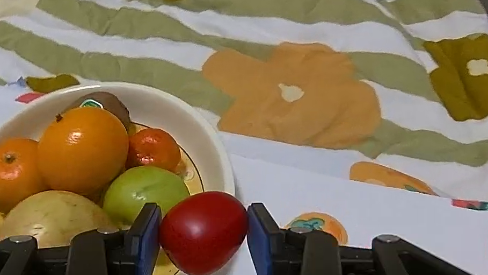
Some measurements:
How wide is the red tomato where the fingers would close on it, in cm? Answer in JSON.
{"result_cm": 3.0}
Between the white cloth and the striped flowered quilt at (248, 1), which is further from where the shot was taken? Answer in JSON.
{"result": "striped flowered quilt"}
